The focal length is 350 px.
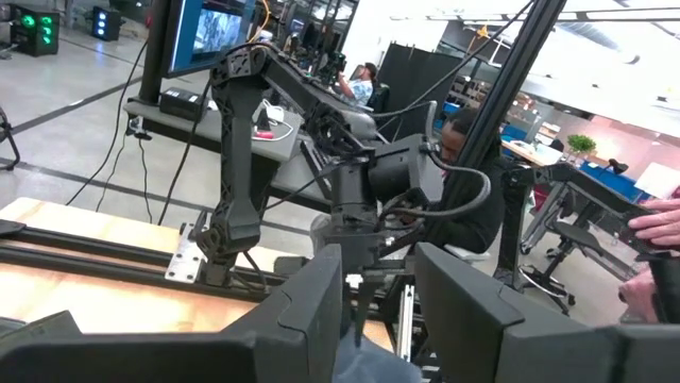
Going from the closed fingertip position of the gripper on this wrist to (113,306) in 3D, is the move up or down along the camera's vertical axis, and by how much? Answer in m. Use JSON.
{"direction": "down", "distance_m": 0.155}

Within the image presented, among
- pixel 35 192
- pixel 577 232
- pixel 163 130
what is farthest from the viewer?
pixel 577 232

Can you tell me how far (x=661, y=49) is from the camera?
403.7cm

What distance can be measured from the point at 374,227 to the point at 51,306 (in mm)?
488

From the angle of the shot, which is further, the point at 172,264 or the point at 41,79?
the point at 41,79

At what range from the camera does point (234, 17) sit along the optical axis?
3.973 feet

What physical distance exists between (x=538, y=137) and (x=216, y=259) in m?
5.22

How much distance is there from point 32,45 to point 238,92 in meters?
5.05

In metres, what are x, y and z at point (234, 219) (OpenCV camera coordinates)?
(-0.181, 0.041, 0.575)

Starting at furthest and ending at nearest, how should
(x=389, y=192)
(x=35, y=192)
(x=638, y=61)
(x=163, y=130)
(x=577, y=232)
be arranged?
(x=638, y=61) → (x=577, y=232) → (x=35, y=192) → (x=163, y=130) → (x=389, y=192)

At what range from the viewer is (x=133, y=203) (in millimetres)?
2242

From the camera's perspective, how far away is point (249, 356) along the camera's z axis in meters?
0.04

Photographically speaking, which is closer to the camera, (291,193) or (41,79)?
(291,193)

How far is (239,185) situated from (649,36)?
539.0 centimetres

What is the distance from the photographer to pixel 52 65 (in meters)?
3.89

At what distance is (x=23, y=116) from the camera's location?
8.870ft

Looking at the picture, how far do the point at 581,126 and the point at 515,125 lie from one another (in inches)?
32.29

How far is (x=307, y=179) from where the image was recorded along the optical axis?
1135 mm

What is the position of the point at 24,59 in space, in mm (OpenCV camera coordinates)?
(-3493, -1496, 3752)

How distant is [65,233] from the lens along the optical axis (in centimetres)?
60.2

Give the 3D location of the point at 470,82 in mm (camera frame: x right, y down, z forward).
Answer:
(1780, -1578, 4798)

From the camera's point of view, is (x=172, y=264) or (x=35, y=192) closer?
(x=172, y=264)

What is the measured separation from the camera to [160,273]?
0.61 metres

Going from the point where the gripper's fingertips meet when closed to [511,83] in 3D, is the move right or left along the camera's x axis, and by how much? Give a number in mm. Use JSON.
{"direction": "right", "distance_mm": 267}

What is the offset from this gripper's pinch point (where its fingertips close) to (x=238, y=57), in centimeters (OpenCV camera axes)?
(-16.6, -22.4, 40.3)

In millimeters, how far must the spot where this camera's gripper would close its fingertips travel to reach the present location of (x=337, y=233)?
275

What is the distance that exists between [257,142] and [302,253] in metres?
1.46
